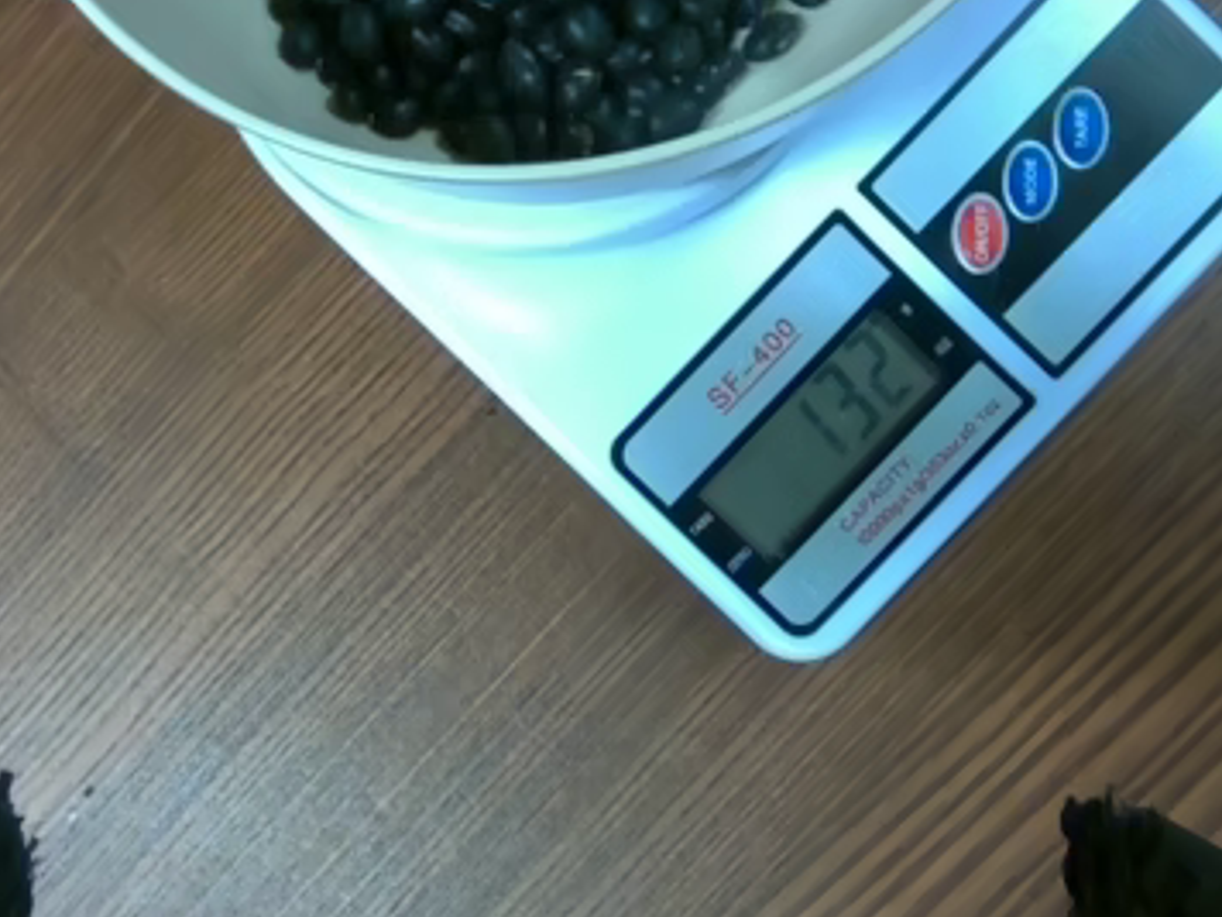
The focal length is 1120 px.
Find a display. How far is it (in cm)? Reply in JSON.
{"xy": [870, 386], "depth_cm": 22.2}
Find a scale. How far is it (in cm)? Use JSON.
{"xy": [794, 365], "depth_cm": 22.2}
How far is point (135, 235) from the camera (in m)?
0.260
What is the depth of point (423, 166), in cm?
15.1
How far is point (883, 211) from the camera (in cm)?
22.1
